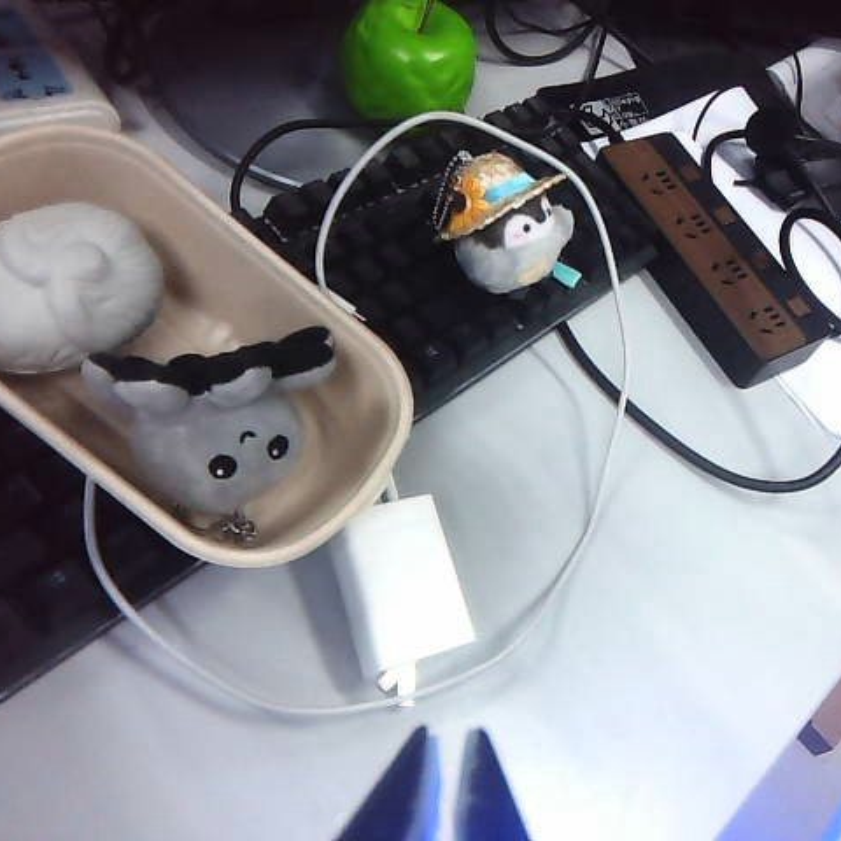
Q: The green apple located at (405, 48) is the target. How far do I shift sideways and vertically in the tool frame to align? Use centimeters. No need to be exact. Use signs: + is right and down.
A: -7, -5
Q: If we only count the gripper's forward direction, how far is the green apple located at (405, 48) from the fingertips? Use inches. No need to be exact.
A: 17
